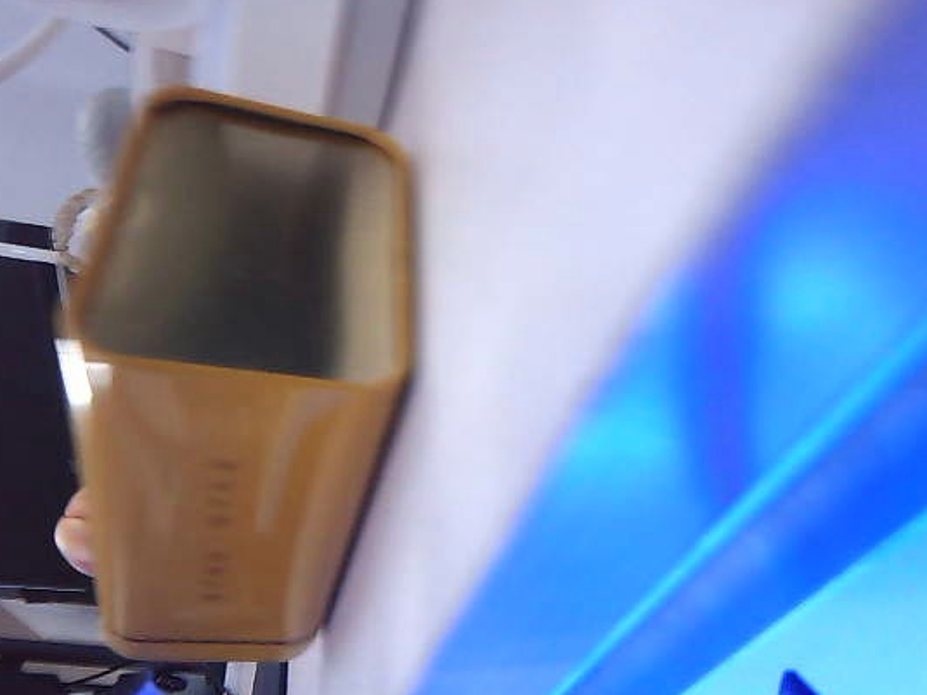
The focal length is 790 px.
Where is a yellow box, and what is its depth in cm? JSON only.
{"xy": [234, 370], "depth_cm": 14.0}
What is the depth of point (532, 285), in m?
0.094
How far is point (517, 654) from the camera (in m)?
0.111
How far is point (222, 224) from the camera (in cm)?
16.1
